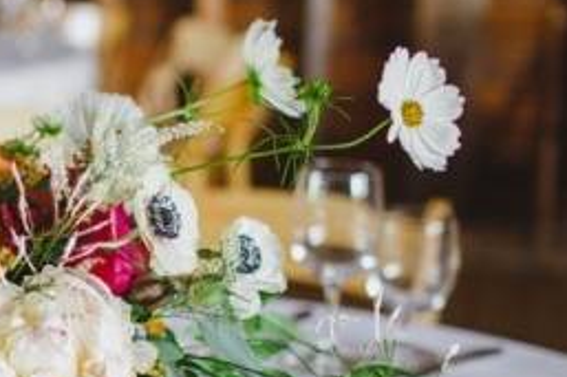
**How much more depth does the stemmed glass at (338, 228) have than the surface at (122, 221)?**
around 0.54 m

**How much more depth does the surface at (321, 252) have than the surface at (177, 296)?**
around 0.53 m

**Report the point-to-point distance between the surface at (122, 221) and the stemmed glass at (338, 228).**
around 0.58 m

